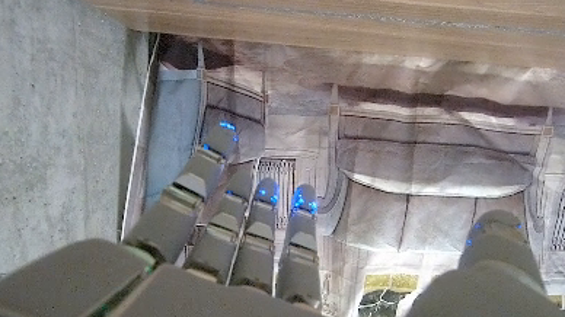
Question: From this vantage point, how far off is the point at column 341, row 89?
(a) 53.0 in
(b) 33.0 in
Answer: b

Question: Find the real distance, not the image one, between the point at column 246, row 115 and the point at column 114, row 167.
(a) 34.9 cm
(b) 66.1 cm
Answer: a

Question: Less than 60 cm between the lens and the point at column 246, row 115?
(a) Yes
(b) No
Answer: b

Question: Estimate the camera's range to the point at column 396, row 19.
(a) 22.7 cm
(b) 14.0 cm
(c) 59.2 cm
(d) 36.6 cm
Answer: c

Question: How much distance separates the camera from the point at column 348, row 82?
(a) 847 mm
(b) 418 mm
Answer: a

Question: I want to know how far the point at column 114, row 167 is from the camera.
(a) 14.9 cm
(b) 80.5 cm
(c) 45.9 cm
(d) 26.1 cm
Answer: b

